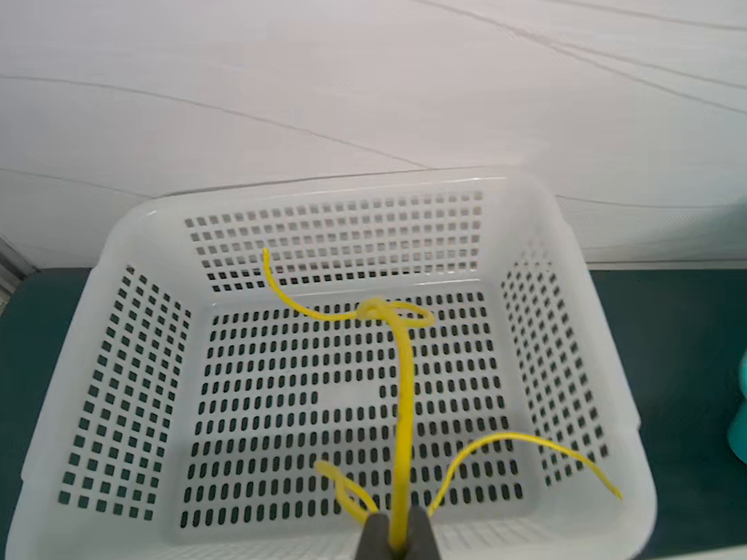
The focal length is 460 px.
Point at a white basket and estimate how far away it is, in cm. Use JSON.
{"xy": [176, 506], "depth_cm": 34.3}
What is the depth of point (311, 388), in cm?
38.3
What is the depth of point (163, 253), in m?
0.377
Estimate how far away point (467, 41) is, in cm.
27.3
